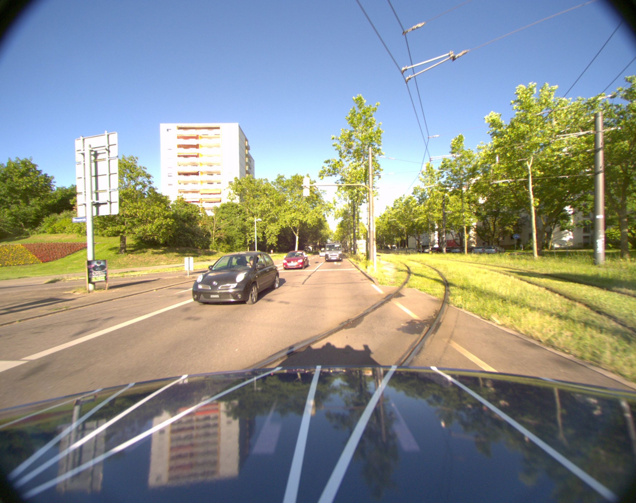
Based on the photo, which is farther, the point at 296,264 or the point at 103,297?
the point at 296,264

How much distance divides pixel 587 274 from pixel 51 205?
52012 millimetres

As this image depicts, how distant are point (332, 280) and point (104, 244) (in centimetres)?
3268

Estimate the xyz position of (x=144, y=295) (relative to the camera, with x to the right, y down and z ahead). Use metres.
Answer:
(-6.95, 1.65, 8.89)

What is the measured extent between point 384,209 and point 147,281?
5604 cm

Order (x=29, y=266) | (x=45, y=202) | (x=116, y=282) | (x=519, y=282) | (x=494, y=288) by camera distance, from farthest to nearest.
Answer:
(x=45, y=202) → (x=29, y=266) → (x=116, y=282) → (x=519, y=282) → (x=494, y=288)

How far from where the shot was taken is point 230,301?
586 centimetres

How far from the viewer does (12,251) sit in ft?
78.3

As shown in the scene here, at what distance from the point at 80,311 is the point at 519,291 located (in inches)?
517

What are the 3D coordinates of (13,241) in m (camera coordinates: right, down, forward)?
(-37.58, -1.57, 27.48)

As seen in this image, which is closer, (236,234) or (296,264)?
(296,264)

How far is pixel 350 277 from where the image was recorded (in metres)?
11.3

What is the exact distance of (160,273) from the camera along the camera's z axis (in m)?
17.0

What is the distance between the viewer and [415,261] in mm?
18817

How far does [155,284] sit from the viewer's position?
11263 millimetres

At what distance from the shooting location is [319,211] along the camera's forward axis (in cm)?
4860

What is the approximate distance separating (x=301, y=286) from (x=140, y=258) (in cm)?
2622

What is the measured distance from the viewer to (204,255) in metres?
33.7

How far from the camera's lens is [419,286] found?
832cm

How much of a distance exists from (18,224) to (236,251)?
27.6m

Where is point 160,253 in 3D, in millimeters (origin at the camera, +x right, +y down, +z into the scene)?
(-20467, -93, 28779)

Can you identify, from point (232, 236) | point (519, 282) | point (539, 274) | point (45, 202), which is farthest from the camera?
point (232, 236)
